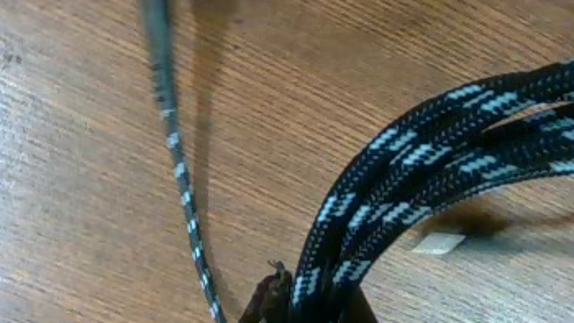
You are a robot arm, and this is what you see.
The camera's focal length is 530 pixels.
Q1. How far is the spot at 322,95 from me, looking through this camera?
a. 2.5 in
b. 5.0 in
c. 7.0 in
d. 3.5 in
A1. c. 7.0 in

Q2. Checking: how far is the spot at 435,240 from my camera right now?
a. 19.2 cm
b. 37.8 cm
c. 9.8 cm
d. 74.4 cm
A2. a. 19.2 cm

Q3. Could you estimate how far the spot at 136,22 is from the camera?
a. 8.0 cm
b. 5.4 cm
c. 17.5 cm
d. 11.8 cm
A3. c. 17.5 cm

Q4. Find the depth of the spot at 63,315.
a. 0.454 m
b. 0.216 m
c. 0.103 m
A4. b. 0.216 m

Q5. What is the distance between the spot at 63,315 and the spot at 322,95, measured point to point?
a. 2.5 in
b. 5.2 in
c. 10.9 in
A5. b. 5.2 in

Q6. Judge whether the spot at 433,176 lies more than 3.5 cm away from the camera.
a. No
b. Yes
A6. b. Yes

